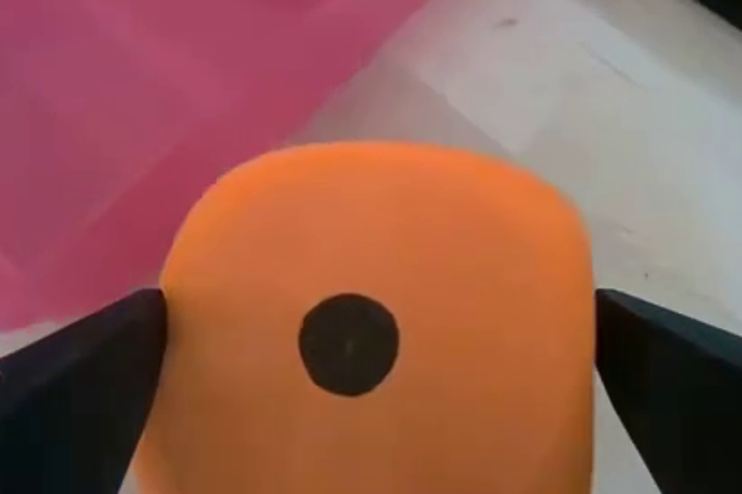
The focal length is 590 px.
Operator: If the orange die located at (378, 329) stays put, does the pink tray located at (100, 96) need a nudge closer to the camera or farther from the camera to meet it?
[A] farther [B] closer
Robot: [B] closer
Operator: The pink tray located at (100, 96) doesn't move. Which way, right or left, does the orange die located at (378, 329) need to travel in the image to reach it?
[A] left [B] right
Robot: [A] left
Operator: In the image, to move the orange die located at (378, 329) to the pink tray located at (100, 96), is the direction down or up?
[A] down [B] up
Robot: [B] up
